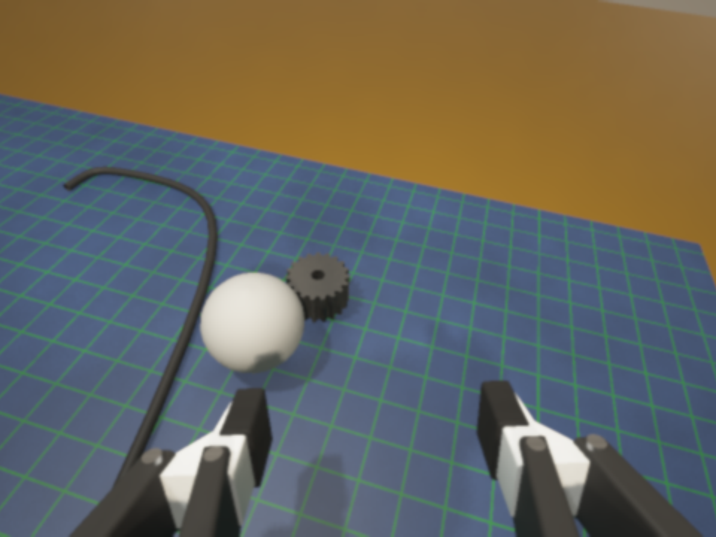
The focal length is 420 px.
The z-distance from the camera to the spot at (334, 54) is 249.5 cm.
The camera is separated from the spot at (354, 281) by 22.9 cm.
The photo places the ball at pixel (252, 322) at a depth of 16.2 cm.
